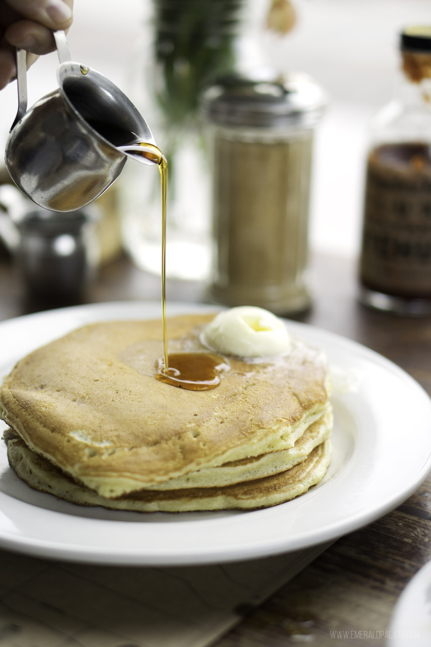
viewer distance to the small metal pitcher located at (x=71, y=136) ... 458mm
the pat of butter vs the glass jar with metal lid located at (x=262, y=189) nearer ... the pat of butter
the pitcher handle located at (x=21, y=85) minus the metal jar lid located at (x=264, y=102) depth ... -140mm
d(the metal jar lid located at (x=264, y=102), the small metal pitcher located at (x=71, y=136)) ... 191mm
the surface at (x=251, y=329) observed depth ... 515mm
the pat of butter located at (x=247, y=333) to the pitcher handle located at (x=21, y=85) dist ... 155mm
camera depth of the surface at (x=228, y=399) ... 473mm
